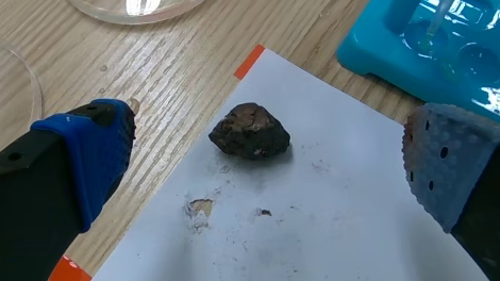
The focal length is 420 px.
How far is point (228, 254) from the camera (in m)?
0.15
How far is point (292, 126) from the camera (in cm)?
16.8
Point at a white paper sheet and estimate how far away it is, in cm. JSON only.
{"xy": [334, 279], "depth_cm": 14.4}
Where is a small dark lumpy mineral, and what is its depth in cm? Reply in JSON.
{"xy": [248, 131], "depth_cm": 14.6}
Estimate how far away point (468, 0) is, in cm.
17.3
